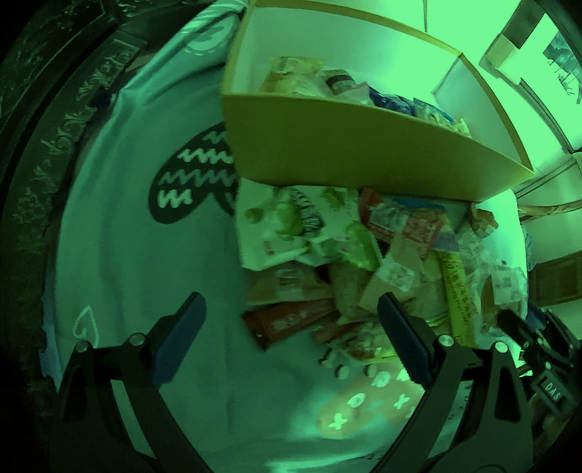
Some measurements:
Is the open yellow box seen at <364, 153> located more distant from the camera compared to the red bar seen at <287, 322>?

No.

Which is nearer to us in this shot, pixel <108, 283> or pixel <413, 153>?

Pixel <413, 153>.

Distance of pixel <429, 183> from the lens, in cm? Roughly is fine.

18 cm.

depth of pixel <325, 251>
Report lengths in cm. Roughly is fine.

15 cm.

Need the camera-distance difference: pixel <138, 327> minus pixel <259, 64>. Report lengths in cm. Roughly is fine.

-9 cm.

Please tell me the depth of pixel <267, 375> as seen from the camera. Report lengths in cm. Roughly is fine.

17 cm.

